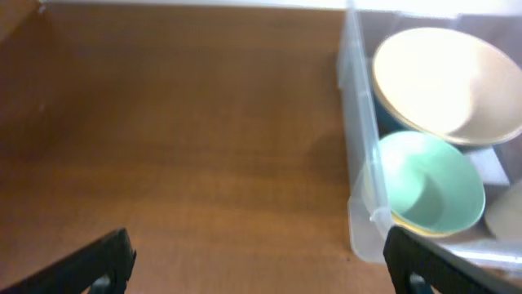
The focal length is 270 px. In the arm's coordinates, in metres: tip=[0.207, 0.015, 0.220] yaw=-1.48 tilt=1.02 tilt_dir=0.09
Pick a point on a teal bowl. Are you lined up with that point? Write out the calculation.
Teal bowl: pixel (432, 178)
Where the gripper would land if it went straight down: (258, 291)
Offset right in the image ~ 0.222 m
Offset up in the image ~ 0.128 m
Image right, in the arm's axes = (cos(yaw), sin(yaw)) = (cos(-1.48), sin(-1.48)) = (0.091, -0.996)
Image up, in the arm's axes = (-sin(yaw), cos(yaw)) = (0.996, 0.091)
Move = offset right * image right + offset up * image up = 0.222 * (0.091, -0.996) + 0.128 * (0.996, 0.091) = (0.148, -0.209) m
Target = tip + move = (0.207, 0.015) + (0.148, -0.209) = (0.355, -0.194) m
Distance to move = sqrt(0.148**2 + (-0.209)**2) = 0.256 m
Lined up (within 0.02 m)? 0.256 >= 0.02, so no
